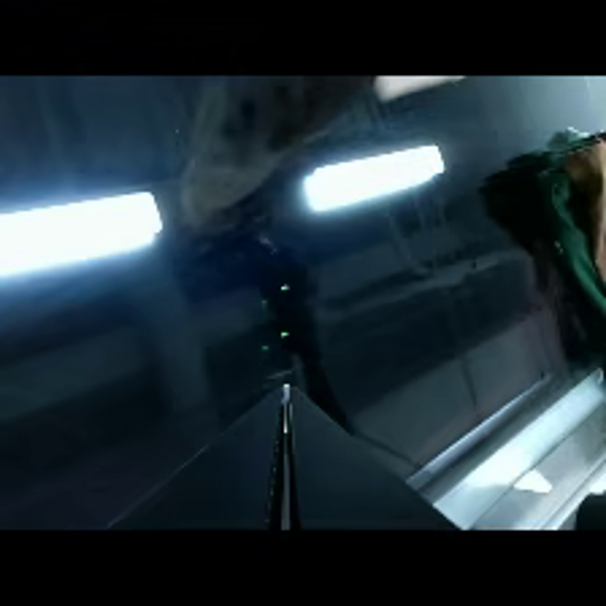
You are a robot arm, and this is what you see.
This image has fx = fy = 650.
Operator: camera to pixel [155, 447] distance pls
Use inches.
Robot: 16.9 in
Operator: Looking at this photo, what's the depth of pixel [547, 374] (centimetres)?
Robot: 74.3 cm
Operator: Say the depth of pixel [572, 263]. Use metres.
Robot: 0.796 m
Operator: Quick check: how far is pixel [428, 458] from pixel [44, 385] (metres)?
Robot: 0.357 m
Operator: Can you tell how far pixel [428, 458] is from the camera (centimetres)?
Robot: 59.7 cm
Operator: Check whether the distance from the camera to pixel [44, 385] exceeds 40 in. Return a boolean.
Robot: False
